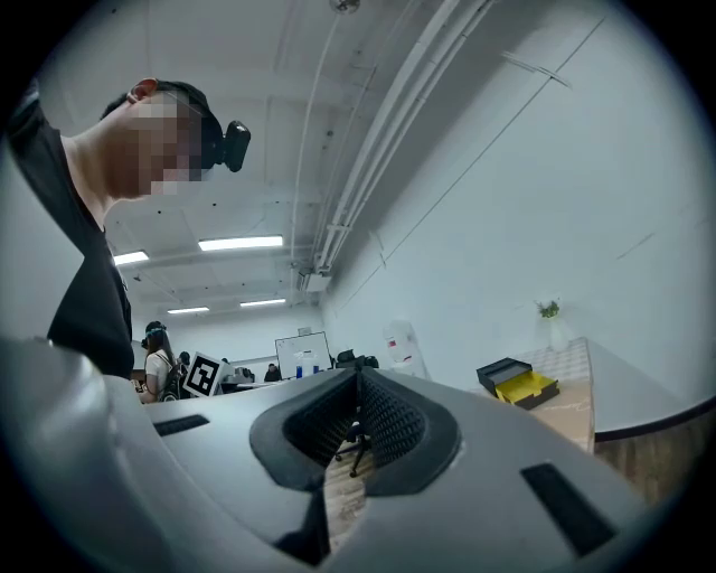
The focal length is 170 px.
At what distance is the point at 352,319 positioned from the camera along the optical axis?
3424 millimetres

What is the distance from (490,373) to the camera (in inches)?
26.07

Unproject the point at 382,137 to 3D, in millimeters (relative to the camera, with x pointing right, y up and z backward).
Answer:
(215, 1375, -1262)

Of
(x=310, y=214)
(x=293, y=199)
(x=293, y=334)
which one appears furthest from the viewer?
(x=293, y=334)

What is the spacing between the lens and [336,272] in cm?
406.4

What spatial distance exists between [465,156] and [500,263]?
902 mm

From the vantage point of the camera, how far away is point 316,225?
323.2 cm

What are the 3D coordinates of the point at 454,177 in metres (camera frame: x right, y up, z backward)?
(0.807, 0.911, -1.169)

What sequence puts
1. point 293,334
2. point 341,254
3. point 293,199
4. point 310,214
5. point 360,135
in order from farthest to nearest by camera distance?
point 293,334 → point 341,254 → point 310,214 → point 293,199 → point 360,135

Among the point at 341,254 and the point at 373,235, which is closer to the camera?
the point at 373,235

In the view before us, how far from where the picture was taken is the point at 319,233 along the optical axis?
2.91 meters

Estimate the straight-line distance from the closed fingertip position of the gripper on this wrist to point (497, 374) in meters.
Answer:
0.93

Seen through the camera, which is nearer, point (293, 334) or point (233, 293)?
point (233, 293)

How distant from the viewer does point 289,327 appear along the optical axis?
5265 millimetres

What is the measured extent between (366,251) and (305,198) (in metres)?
1.32

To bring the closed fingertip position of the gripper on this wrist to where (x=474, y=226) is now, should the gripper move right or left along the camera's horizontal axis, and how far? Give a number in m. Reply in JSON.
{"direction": "right", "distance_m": 0.891}

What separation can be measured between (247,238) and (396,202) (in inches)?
78.60

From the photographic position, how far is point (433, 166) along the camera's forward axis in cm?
134.1

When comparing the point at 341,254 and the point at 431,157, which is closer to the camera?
the point at 431,157

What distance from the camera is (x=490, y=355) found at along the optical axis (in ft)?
3.43

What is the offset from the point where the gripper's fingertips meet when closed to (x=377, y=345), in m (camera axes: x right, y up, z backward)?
(0.308, -0.902, -2.506)

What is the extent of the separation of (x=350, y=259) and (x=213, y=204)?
261.0 cm

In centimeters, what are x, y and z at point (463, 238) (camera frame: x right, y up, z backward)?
(84.4, 37.6, -121.0)

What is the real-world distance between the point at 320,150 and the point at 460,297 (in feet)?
8.44

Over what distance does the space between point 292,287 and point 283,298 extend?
0.64m

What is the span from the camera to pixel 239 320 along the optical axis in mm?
4731

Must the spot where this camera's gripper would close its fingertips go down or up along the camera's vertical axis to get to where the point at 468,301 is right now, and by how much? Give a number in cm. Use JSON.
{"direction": "down", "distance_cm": 7.6}
